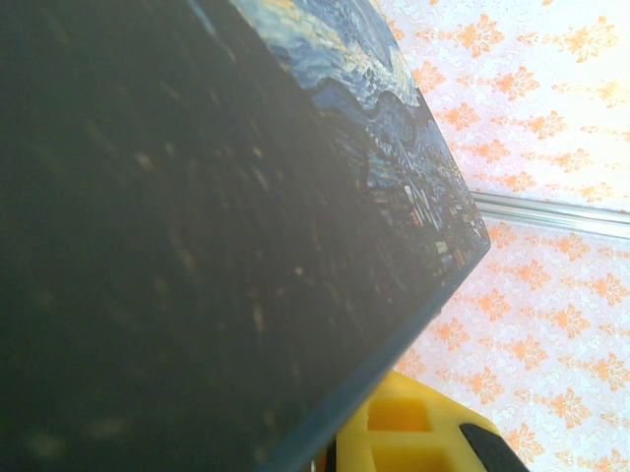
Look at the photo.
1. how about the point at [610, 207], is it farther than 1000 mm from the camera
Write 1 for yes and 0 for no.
0
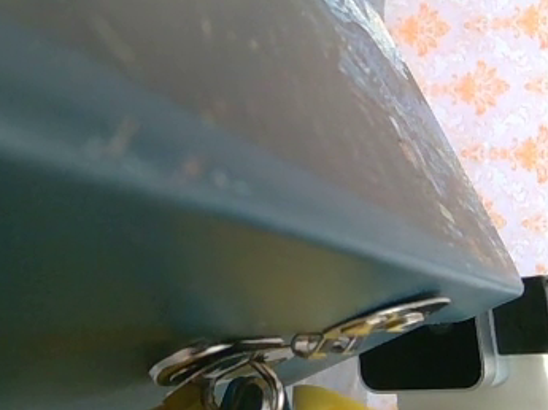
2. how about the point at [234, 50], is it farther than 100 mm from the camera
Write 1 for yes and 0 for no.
0
